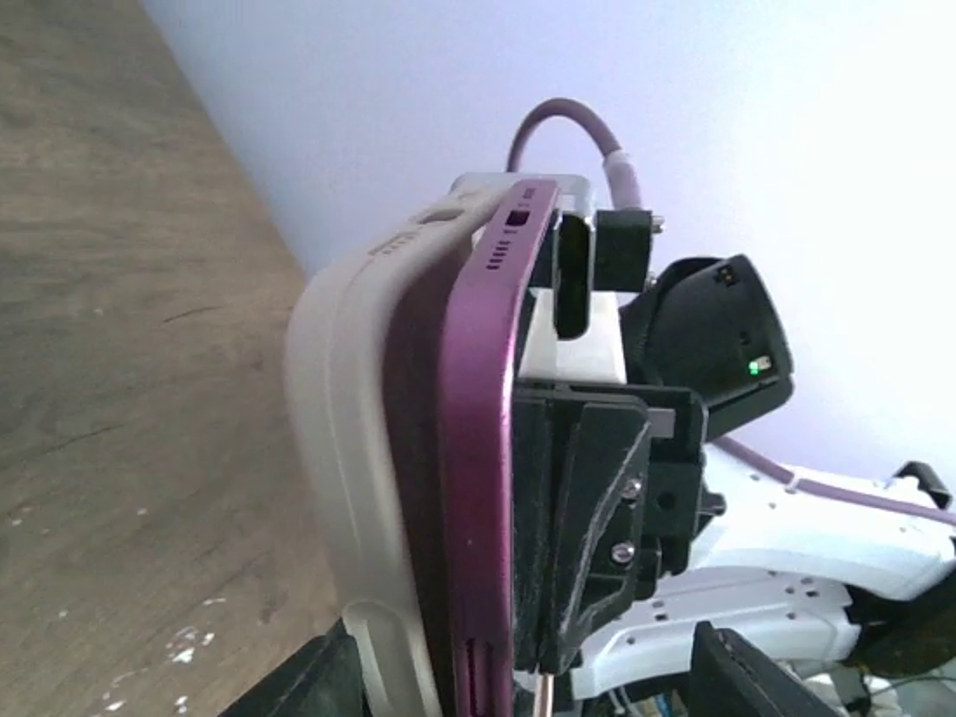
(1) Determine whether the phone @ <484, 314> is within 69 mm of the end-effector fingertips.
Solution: Yes.
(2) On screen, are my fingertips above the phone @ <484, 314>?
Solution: No.
